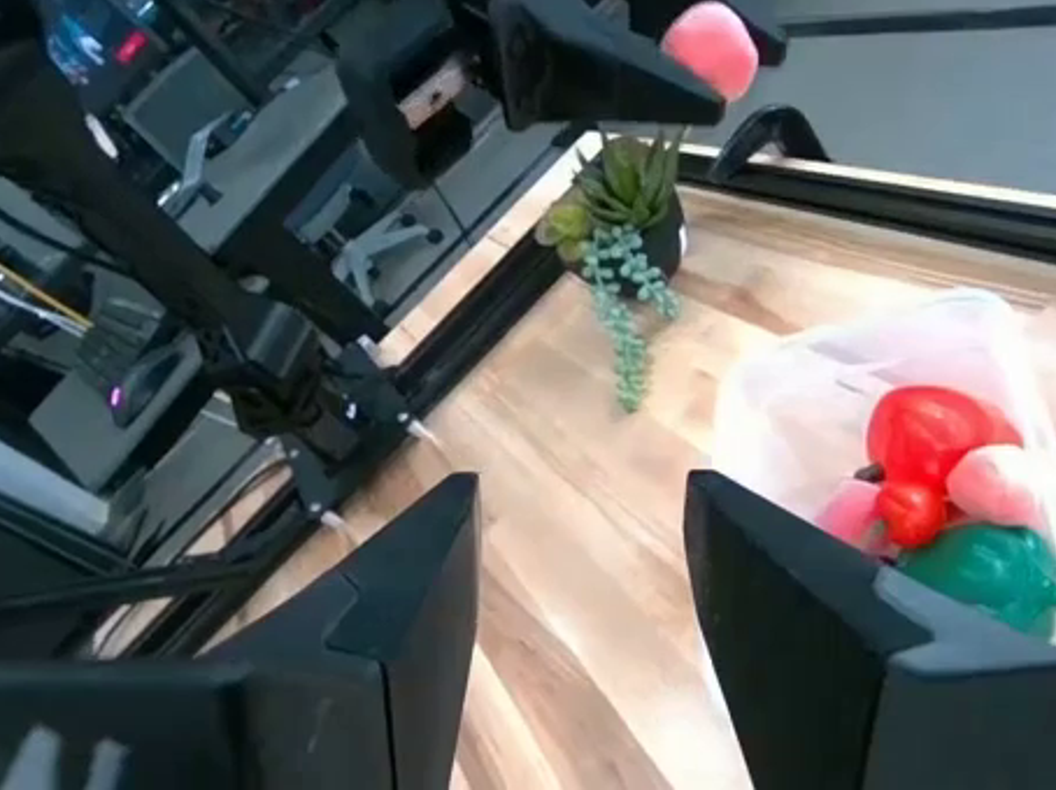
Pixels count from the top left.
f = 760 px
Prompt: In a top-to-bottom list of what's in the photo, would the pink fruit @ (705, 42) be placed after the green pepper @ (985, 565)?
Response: No

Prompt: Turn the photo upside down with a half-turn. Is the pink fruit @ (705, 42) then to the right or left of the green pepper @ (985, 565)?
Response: Right

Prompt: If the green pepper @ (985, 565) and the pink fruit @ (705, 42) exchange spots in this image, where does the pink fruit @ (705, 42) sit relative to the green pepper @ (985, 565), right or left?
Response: Right

